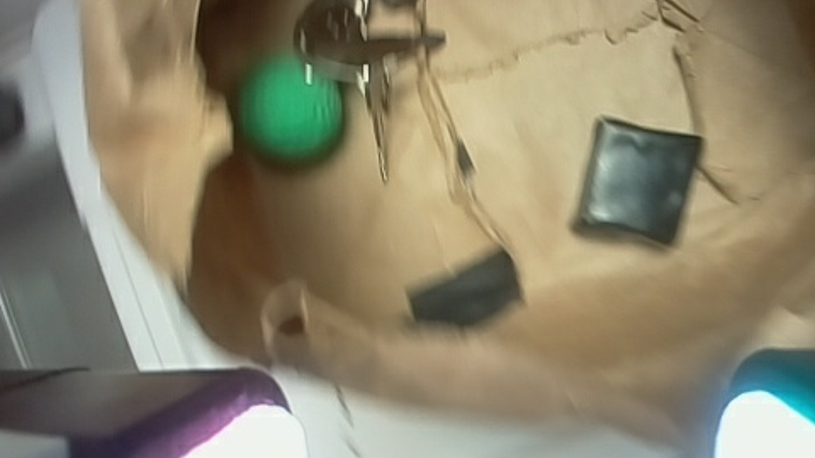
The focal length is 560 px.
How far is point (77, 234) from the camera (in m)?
0.288
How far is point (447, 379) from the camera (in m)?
0.129
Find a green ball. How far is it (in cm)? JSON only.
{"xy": [289, 119], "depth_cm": 21.6}
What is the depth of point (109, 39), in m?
0.143
